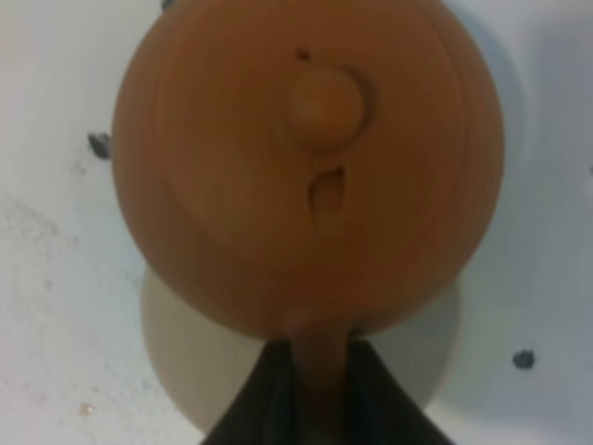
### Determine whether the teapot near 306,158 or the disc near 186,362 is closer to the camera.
Out of the teapot near 306,158 and the disc near 186,362, closest to the camera is the teapot.

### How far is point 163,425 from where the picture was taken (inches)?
In this image, the depth of point 163,425 is roughly 7.9 in.

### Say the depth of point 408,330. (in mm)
From the lens, point 408,330 is about 194 mm away.

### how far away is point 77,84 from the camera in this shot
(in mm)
Seen from the camera, point 77,84 lies at a depth of 216 mm.

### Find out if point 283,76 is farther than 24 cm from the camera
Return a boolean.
false

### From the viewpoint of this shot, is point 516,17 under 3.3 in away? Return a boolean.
false

